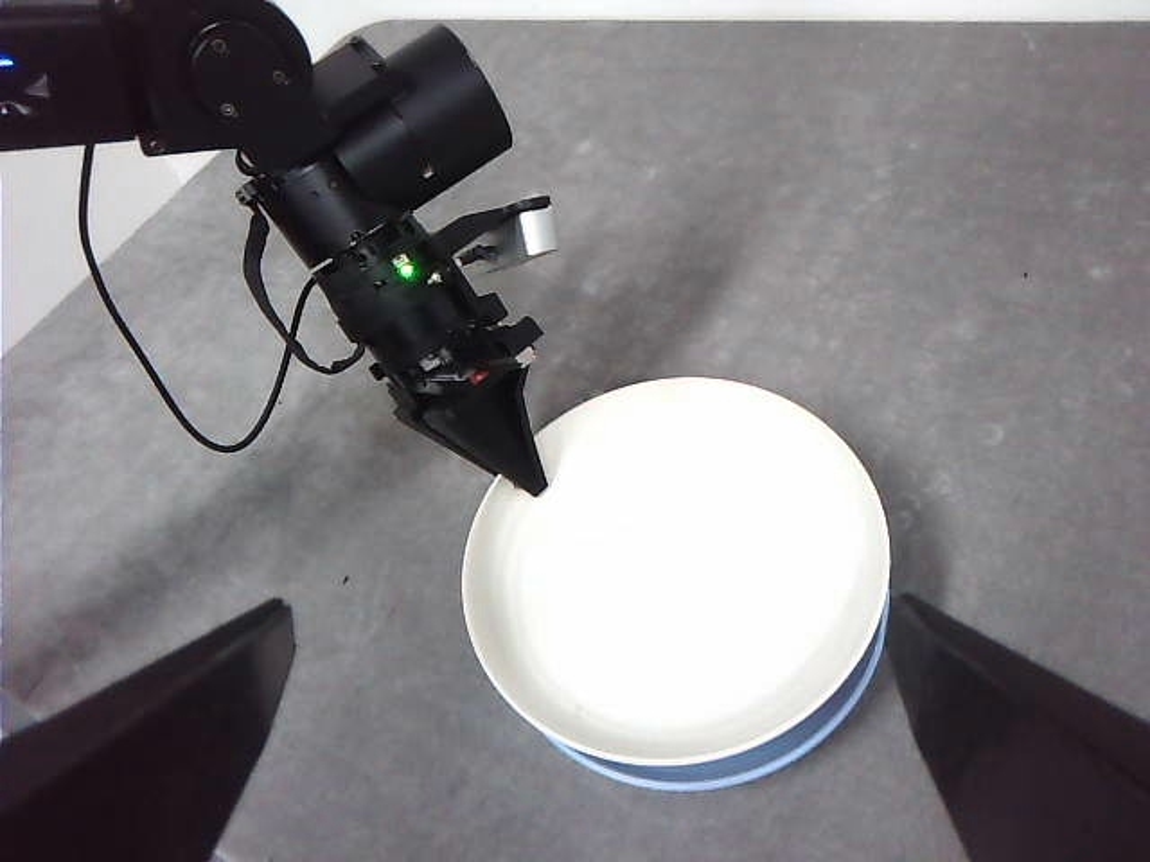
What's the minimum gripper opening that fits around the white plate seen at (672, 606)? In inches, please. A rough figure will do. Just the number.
8
